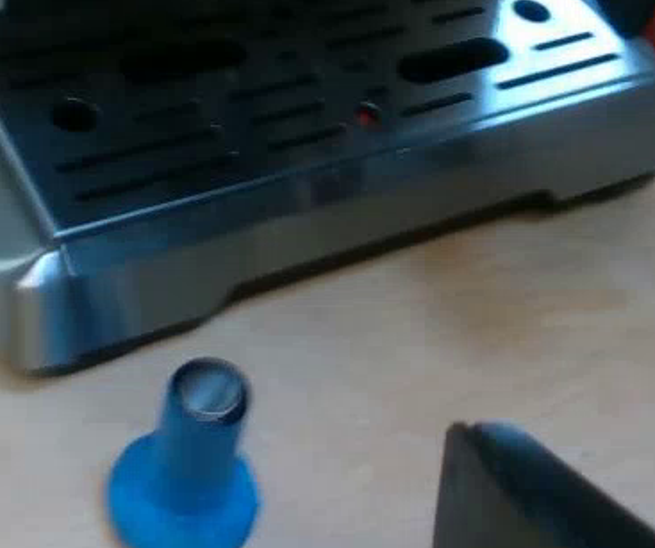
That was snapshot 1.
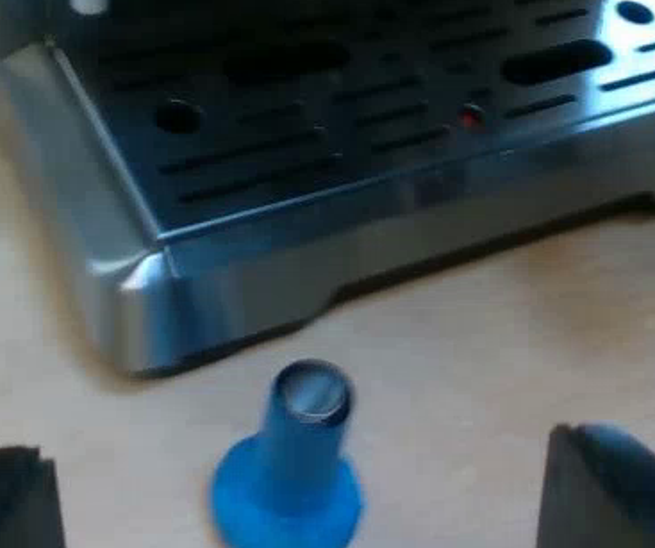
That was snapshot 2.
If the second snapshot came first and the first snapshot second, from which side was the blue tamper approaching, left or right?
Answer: Right.
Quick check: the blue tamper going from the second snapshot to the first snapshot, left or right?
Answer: Left.
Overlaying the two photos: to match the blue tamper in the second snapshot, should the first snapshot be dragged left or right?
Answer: Right.
